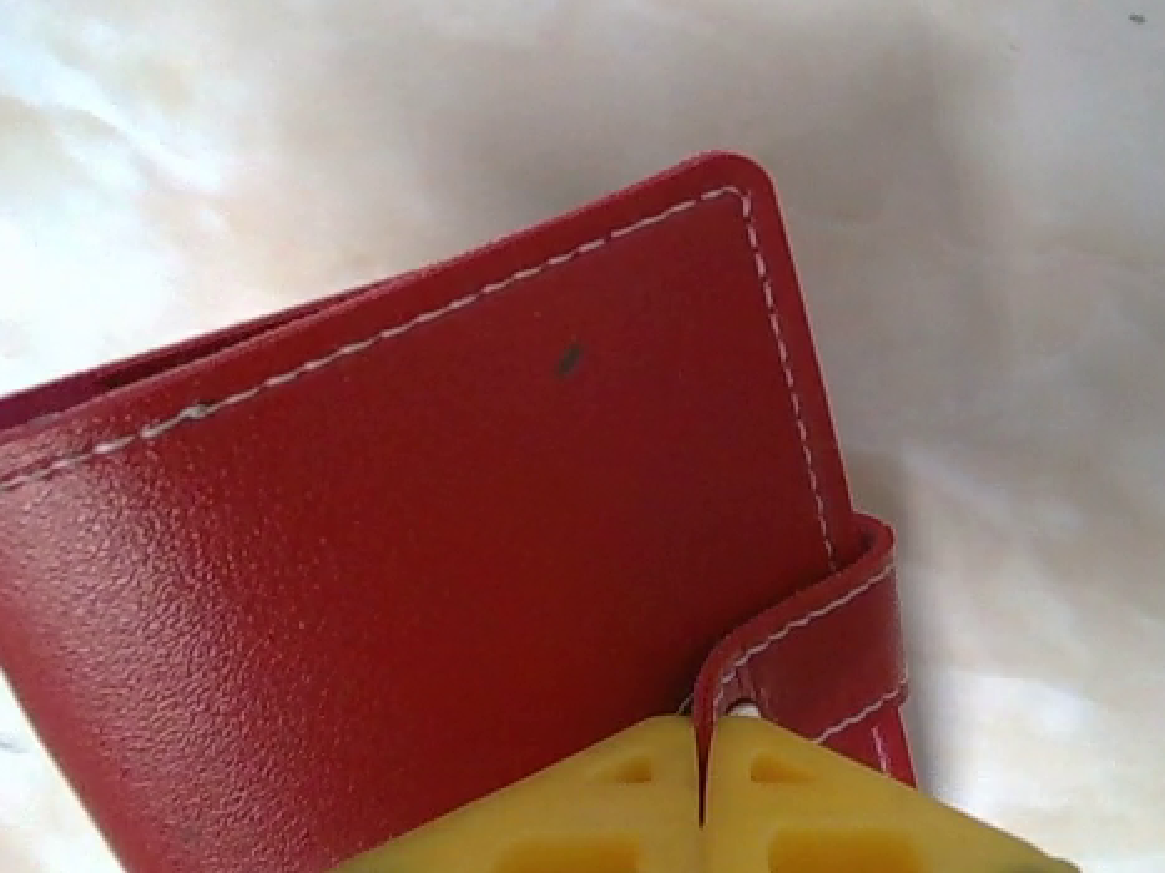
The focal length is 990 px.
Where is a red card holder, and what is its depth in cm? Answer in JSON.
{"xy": [318, 569], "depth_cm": 7.9}
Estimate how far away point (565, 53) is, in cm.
12.3
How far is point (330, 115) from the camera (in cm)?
12.9
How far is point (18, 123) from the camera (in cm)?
13.5
